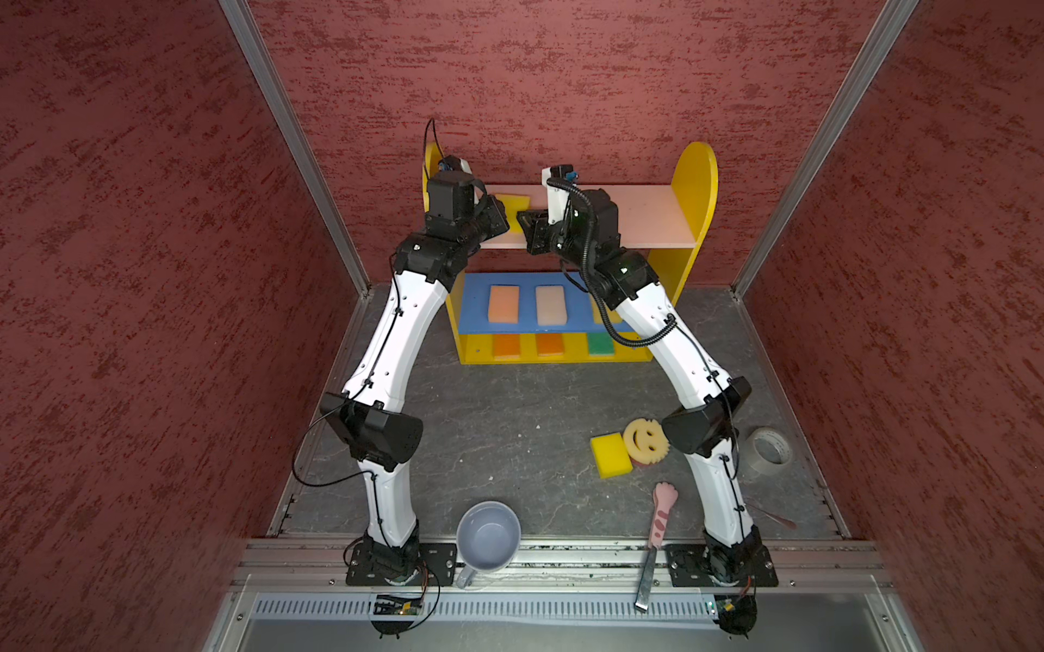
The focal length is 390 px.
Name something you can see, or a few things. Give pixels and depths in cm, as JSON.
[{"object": "salmon orange sponge", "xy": [504, 301], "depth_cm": 97.2}, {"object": "beige pink sponge", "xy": [552, 309], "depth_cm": 97.5}, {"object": "yellow shelf unit pink blue", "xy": [497, 317], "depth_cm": 94.7}]
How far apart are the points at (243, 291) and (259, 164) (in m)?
0.265
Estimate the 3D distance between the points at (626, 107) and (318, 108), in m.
0.676
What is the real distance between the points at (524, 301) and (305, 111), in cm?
64.8
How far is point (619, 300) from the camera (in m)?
0.570
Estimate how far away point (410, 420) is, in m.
0.522
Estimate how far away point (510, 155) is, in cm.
93.6
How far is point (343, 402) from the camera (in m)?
0.477
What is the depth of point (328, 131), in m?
0.902
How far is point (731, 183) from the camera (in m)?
1.002
